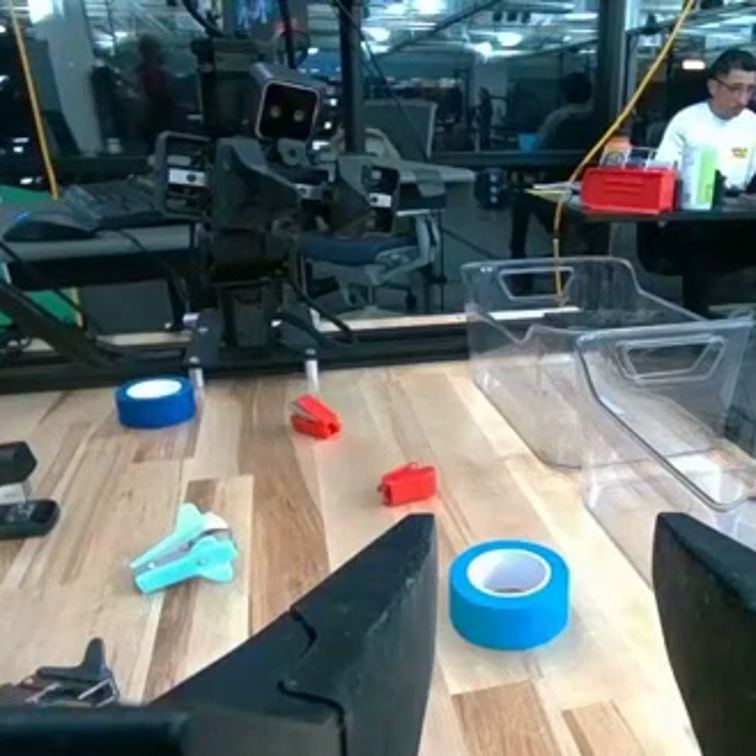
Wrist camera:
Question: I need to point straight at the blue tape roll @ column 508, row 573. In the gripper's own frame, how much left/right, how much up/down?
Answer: right 0.003 m and down 0.154 m

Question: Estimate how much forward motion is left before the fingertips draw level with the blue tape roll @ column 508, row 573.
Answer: about 0.236 m

